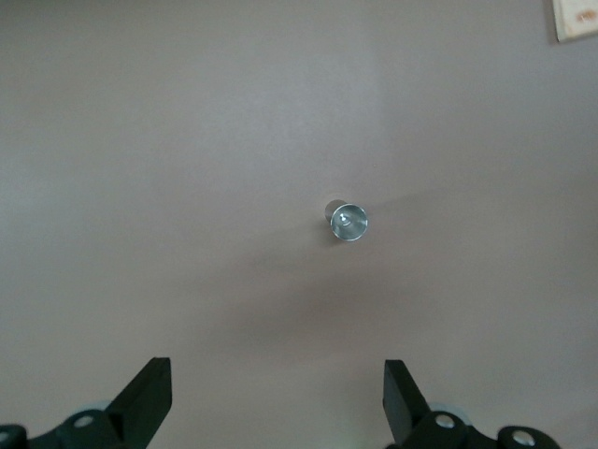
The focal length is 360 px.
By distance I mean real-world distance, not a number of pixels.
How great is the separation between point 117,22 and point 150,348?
0.502 meters

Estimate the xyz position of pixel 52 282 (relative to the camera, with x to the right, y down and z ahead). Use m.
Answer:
(-0.398, 0.086, 0.573)

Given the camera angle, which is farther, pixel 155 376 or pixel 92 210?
pixel 92 210

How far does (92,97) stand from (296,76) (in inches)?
11.96

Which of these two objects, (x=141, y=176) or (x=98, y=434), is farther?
(x=141, y=176)

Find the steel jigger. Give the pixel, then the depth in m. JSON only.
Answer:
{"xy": [346, 222], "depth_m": 0.510}

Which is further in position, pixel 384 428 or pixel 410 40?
pixel 384 428

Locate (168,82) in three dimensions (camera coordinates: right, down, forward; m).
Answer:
(-0.197, -0.215, 0.531)

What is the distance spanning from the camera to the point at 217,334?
60.0 cm

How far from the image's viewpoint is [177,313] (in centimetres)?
59.1

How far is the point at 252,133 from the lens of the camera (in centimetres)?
54.8

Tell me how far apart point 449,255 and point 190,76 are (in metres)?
0.494

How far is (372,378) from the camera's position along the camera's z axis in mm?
626

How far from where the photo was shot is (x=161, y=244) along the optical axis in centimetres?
57.1

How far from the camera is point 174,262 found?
0.577 m

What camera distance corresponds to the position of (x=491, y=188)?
1.900 ft

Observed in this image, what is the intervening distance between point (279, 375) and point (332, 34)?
0.550 meters

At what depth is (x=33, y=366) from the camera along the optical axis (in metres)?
0.595
